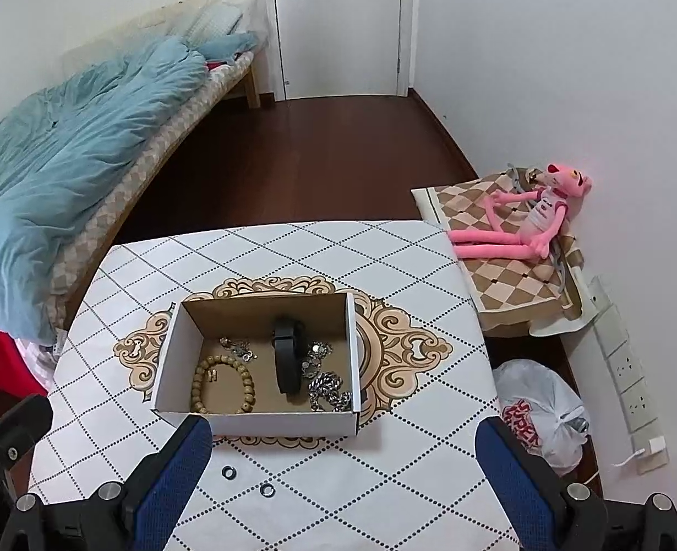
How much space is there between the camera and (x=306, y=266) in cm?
45.1

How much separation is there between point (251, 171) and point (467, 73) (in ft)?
3.556

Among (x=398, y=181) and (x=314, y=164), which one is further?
(x=314, y=164)

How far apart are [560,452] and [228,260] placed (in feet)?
2.361

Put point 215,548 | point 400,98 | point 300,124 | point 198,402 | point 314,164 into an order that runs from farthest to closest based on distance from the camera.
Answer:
1. point 400,98
2. point 300,124
3. point 314,164
4. point 198,402
5. point 215,548

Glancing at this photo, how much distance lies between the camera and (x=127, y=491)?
0.060 metres

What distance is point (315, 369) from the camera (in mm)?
346

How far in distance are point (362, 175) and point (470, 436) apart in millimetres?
1312

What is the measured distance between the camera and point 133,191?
2.392ft

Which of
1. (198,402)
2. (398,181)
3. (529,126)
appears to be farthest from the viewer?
(398,181)

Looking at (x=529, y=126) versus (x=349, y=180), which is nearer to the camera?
(x=529, y=126)

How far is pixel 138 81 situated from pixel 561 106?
4.595 feet

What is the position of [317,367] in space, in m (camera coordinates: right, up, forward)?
(-0.022, -0.096, 0.347)

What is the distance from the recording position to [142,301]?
1.394 ft

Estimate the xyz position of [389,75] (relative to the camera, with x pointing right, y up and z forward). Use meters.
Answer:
(0.351, 1.445, 2.116)

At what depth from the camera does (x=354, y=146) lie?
1.652 m

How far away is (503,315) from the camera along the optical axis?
0.669 metres

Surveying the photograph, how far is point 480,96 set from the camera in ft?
3.770

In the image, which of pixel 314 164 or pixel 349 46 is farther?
pixel 349 46

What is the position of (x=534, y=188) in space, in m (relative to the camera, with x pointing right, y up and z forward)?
(0.537, 0.259, 0.813)

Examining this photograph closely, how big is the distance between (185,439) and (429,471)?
0.262 meters

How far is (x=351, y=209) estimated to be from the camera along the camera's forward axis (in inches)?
50.66

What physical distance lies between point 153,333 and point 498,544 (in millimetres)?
461
